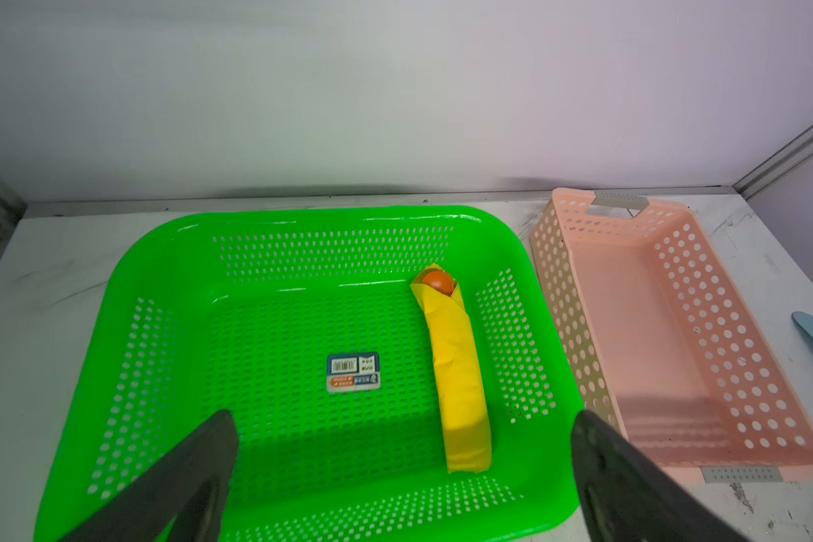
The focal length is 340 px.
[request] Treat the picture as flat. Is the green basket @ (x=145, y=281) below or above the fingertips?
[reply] The green basket @ (x=145, y=281) appears above the fingertips in the picture.
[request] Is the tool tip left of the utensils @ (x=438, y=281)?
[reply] yep
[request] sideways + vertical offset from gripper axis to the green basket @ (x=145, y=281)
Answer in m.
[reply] The alignment correction needed for the green basket @ (x=145, y=281) in the gripper's frame is 0.217 m to the left and 0.068 m down.
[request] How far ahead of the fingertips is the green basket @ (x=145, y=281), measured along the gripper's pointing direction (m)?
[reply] Approximately 0.179 m.
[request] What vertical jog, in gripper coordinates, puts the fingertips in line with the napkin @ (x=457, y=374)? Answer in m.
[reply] The up/down offset of the napkin @ (x=457, y=374) from the tool axis, in the gripper's frame, is 0.181 m down.
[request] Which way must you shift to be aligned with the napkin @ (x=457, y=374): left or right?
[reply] Going by the photo, right.
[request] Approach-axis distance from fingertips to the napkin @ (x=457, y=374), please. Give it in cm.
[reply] That'd be 18.7 cm.
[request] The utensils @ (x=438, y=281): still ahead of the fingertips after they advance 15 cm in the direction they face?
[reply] yep
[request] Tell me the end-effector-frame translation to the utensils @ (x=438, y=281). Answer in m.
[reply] Measured from the fingertips in gripper coordinates, the utensils @ (x=438, y=281) lies 0.040 m to the right, 0.127 m down and 0.266 m forward.
